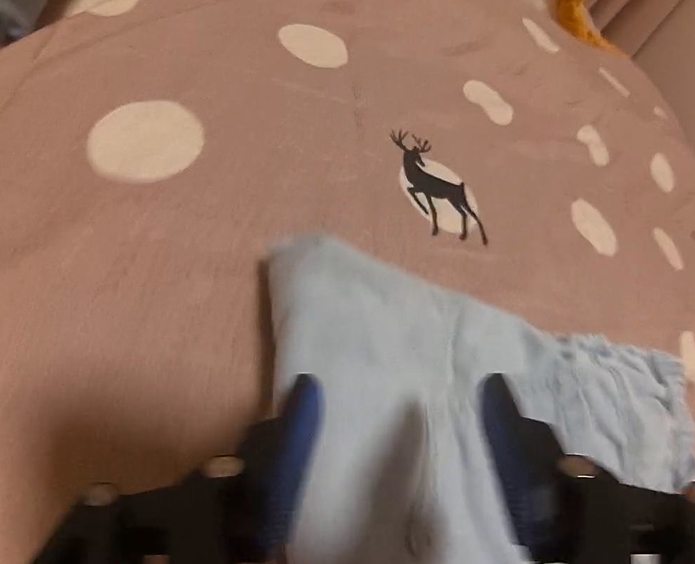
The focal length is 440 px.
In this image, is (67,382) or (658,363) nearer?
(67,382)

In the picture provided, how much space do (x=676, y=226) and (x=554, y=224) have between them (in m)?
0.35

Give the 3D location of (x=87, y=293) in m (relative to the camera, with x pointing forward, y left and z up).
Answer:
(0.157, 0.109, -0.005)

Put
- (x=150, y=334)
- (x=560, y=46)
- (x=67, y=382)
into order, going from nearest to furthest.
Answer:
(x=67, y=382), (x=150, y=334), (x=560, y=46)

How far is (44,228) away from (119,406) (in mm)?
88

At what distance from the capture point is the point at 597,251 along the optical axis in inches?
14.00

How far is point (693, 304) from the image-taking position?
41.0 cm

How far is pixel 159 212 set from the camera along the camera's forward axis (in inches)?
7.58

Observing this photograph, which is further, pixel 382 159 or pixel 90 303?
pixel 382 159

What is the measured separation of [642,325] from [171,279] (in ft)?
1.23

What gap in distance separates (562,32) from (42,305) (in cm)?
70.8

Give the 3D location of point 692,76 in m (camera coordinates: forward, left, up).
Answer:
(0.943, -1.077, 0.664)

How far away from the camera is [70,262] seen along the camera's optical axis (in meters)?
0.16

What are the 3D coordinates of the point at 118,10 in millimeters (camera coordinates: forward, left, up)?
(250, 183, 201)

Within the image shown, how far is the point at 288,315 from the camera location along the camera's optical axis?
16.8 cm

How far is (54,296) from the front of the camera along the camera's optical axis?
0.490 feet

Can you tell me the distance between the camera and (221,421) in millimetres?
156

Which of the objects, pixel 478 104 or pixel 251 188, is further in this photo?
pixel 478 104

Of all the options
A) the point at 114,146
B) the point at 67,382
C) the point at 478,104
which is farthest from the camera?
the point at 478,104

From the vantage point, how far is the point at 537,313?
0.27m

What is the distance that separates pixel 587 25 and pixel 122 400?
2.727ft

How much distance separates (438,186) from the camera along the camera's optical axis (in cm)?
30.0

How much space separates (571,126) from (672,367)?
15.14 inches
